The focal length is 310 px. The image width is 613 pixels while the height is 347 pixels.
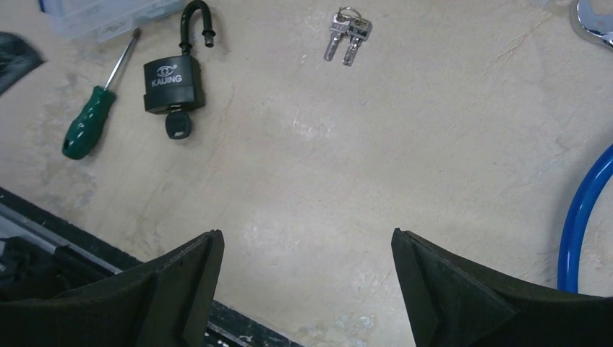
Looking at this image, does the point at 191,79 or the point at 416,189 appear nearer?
the point at 416,189

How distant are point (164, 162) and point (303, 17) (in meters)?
0.206

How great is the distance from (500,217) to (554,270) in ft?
0.188

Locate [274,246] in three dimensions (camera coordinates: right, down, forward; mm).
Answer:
(-37, 68, 309)

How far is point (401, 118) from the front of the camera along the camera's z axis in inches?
10.68

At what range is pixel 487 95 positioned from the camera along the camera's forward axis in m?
0.253

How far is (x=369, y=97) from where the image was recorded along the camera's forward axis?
278 millimetres

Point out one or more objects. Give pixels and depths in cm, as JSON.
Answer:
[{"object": "key", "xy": [178, 128], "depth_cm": 30.7}, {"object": "padlock", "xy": [170, 82], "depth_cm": 29.9}]

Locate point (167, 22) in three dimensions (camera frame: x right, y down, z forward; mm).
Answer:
(-152, -164, 327)

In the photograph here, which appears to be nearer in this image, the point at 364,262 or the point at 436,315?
the point at 436,315

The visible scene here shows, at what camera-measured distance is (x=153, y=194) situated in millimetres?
343

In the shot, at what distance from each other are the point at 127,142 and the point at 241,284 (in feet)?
0.662

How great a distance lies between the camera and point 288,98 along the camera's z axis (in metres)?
0.297

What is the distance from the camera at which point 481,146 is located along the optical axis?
25.6cm

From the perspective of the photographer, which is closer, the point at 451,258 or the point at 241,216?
the point at 451,258

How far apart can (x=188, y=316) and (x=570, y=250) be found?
262 millimetres

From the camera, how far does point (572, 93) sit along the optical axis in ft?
0.780

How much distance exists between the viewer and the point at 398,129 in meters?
0.272
